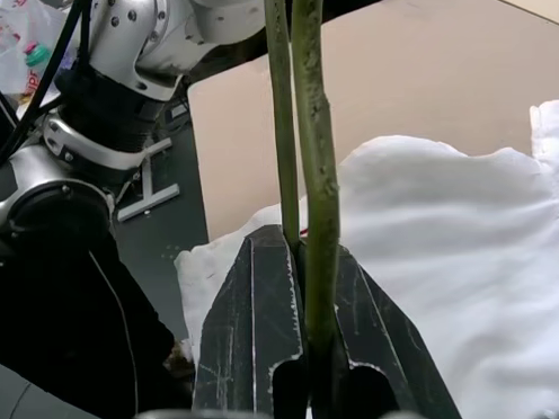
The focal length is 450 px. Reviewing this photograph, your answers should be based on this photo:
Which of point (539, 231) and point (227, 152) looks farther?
point (227, 152)

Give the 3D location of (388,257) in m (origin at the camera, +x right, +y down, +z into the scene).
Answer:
(0.073, 0.032, 0.301)

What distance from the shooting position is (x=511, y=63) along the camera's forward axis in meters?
0.415

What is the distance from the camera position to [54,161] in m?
0.285

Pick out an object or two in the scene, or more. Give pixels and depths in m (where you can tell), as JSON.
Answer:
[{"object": "wire", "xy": [312, 119]}, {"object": "shorts", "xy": [468, 242], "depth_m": 0.287}]

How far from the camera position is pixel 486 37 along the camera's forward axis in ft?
1.526

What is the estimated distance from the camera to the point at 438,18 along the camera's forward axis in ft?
1.738

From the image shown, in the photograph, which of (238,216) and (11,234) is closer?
(11,234)

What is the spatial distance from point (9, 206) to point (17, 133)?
0.048m

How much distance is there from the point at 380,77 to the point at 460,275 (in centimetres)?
27.0

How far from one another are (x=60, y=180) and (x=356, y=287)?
25.8 cm

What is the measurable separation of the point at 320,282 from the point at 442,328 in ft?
0.724

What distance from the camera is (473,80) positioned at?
1.359 ft

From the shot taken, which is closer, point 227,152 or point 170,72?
point 170,72

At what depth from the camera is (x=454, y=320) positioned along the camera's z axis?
0.258 m

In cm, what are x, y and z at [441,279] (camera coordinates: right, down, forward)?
(10.0, 4.4, 27.9)

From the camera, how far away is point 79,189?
0.936 ft

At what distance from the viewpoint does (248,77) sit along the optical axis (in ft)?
1.930
